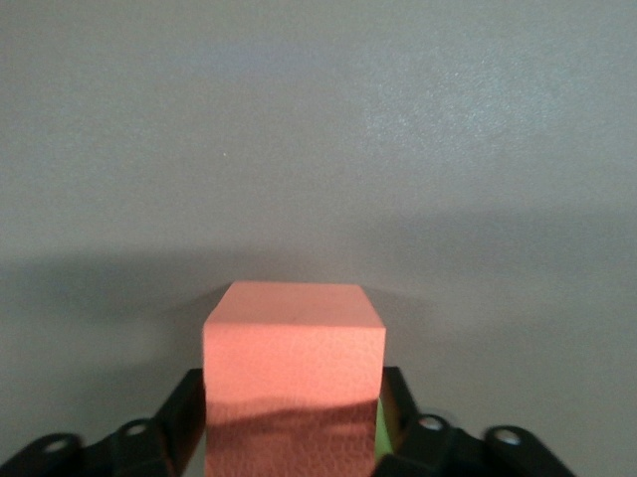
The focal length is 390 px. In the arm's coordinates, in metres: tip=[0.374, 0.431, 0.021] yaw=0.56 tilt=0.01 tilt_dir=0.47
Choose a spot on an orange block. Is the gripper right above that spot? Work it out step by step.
Orange block: pixel (293, 350)
Going straight down, the gripper lands at: (295, 380)
Offset right in the image ≈ 0.001 m
Offset up in the image ≈ 0.026 m
Image right, in the arm's axes = (cos(yaw), sin(yaw)) = (cos(0.56), sin(0.56)) = (0.847, 0.531)
Image up, in the arm's axes = (-sin(yaw), cos(yaw)) = (-0.531, 0.847)
Move = offset right × image right + offset up × image up = 0.001 × (0.847, 0.531) + 0.026 × (-0.531, 0.847) = (-0.013, 0.023) m
Target = tip + move = (0.374, 0.431) + (-0.013, 0.023) = (0.361, 0.454) m
Length of the move = √((-0.013)² + 0.023²) = 0.026 m
Lined up (within 0.02 m)? 0.026 ≥ 0.02, so no
